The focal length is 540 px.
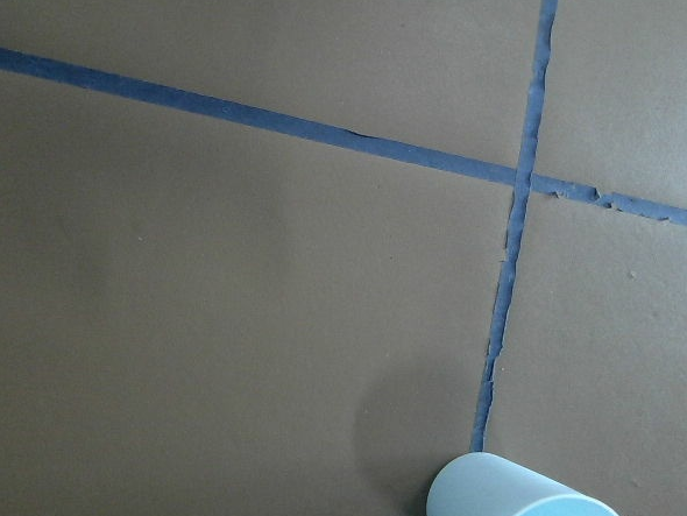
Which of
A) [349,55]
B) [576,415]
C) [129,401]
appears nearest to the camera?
[129,401]

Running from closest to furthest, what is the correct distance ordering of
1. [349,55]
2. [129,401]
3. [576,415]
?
[129,401] < [349,55] < [576,415]

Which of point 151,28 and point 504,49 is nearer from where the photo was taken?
point 151,28

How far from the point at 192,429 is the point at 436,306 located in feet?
0.459

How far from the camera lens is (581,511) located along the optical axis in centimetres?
23.8

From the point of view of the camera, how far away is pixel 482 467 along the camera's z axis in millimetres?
275

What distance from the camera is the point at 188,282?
26.8cm

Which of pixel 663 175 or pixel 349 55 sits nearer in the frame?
pixel 349 55

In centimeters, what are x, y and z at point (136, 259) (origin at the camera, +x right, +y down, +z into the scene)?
(-10.0, 0.1, 26.3)

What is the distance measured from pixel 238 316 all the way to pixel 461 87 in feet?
0.559

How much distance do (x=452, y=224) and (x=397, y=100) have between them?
0.237 feet

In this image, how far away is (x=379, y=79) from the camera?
28.6 centimetres

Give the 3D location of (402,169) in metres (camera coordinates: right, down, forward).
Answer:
(0.031, -0.047, 0.289)

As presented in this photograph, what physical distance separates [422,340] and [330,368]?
0.171 feet

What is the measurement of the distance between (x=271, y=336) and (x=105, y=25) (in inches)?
6.66

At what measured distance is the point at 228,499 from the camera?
0.272m

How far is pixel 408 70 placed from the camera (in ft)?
0.948

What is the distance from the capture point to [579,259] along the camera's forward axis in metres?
0.310

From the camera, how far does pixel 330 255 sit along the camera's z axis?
0.924ft

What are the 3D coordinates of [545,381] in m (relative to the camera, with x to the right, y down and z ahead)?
(0.115, 0.070, 0.306)

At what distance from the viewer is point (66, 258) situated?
0.844 feet

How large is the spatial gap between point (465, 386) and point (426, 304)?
5.1 cm

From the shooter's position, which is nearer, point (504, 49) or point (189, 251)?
point (189, 251)
